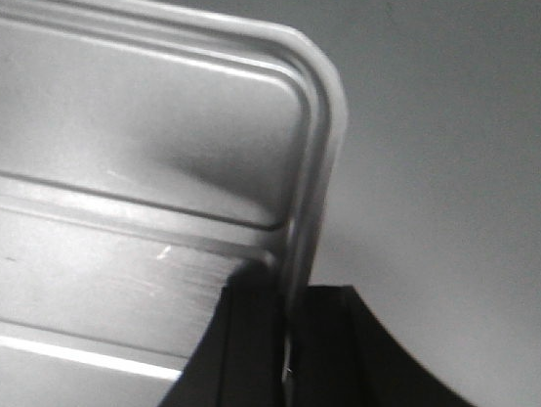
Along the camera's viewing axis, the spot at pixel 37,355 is 6 in out.
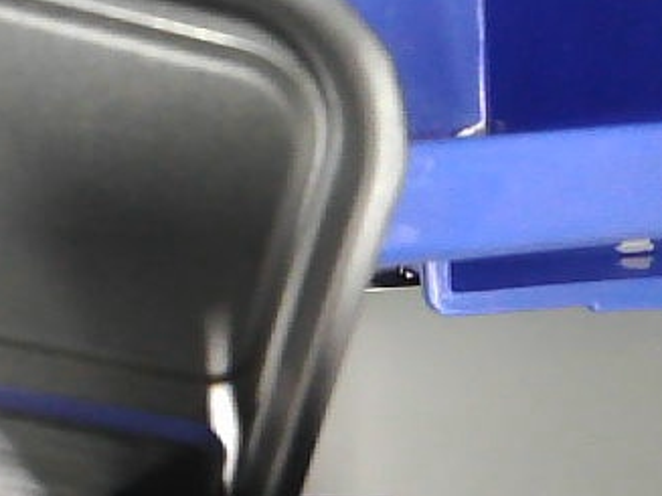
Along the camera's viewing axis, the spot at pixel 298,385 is 4 in out.
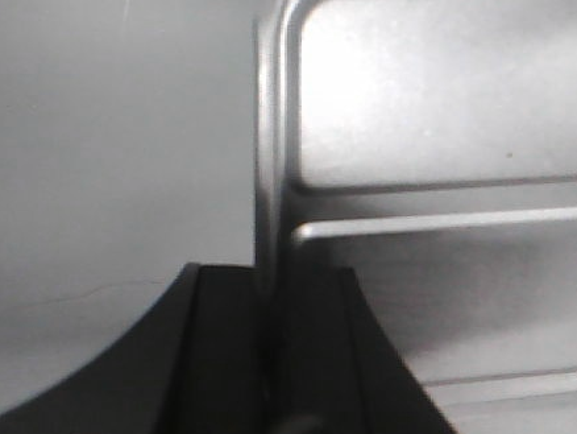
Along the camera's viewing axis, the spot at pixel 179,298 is 4 in out.
